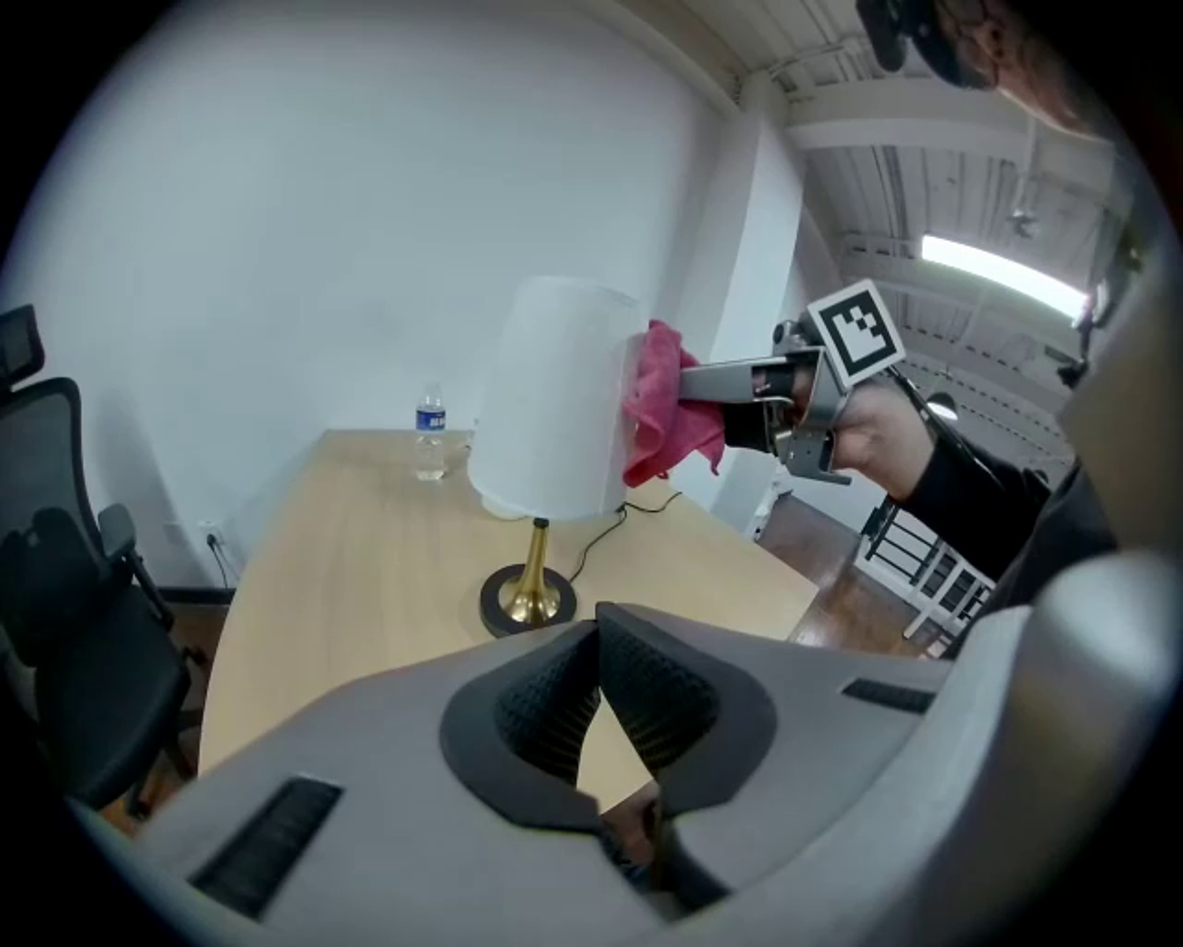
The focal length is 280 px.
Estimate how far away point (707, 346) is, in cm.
110.8
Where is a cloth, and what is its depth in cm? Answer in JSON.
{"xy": [664, 417], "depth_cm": 21.8}
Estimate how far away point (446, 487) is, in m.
0.580
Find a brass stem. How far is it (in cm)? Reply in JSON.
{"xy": [538, 570], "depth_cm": 32.4}
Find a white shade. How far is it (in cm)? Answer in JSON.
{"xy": [549, 424], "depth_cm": 19.4}
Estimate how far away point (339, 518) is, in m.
0.388
